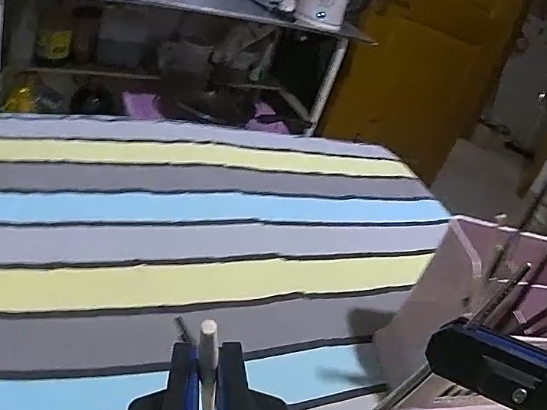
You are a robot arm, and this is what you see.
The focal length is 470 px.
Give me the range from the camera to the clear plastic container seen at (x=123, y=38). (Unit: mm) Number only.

1440

